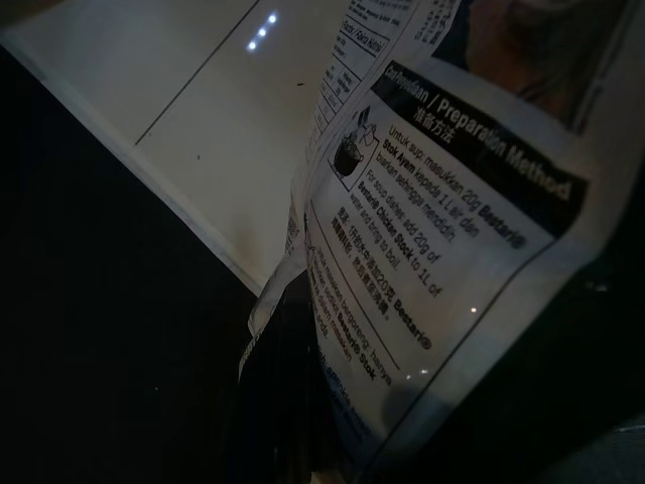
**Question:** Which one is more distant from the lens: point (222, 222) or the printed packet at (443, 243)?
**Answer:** point (222, 222)

